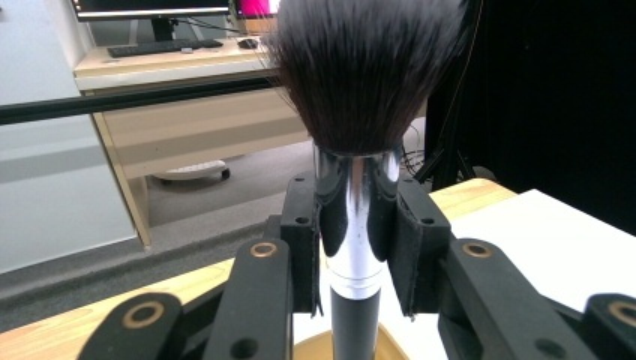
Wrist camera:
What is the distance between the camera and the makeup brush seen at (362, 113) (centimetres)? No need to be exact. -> In this image, the depth of the makeup brush seen at (362, 113) is roughly 7 centimetres.
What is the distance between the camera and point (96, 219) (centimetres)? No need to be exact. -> In this image, the depth of point (96, 219) is roughly 125 centimetres.
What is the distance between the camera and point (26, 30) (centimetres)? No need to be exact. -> In this image, the depth of point (26, 30) is roughly 91 centimetres.
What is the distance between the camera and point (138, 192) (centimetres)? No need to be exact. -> In this image, the depth of point (138, 192) is roughly 145 centimetres.
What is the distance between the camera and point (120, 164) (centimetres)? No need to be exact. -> In this image, the depth of point (120, 164) is roughly 122 centimetres.
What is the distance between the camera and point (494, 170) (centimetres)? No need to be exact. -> In this image, the depth of point (494, 170) is roughly 153 centimetres.
